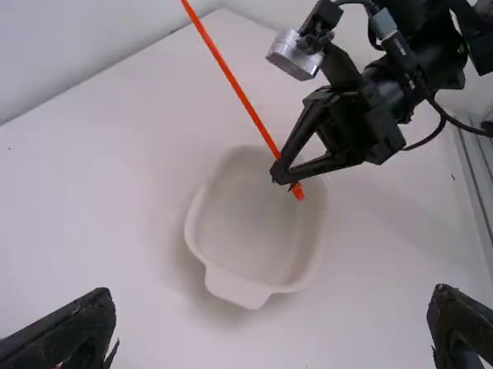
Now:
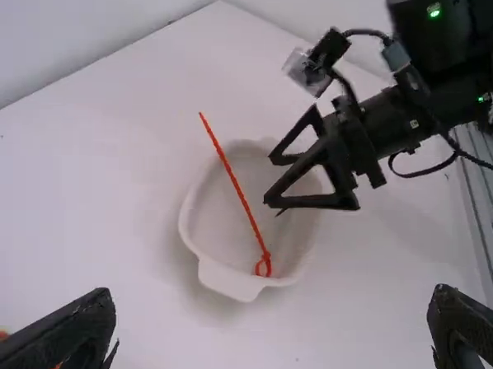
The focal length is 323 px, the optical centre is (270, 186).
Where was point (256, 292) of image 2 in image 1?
[264, 300]
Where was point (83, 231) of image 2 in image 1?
[91, 242]
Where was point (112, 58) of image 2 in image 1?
[116, 68]
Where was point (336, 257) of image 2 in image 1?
[343, 261]
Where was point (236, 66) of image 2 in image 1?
[238, 72]
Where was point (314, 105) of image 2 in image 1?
moved
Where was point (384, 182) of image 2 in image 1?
moved
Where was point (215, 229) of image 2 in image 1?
[221, 236]
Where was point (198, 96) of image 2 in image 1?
[201, 104]
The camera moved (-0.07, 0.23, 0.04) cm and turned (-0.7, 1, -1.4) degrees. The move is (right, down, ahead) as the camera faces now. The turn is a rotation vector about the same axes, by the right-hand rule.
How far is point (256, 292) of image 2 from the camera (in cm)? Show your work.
Match in image 1: (264, 300)
Lens distortion: small
With the camera's turn undone = (264, 300) rotated by (0.7, -1, 1.4) degrees = (256, 295)
Disparity in y = 295 − 292 = 3 px, too small to triangulate
Estimated depth ≈ 28.9 cm
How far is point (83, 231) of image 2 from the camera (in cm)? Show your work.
Match in image 1: (91, 242)
Lens distortion: small
With the camera's turn undone = (91, 242) rotated by (0.7, -1, 1.4) degrees = (83, 234)
Disparity in y = 234 − 231 = 3 px, too small to triangulate
Estimated depth ≈ 31.4 cm
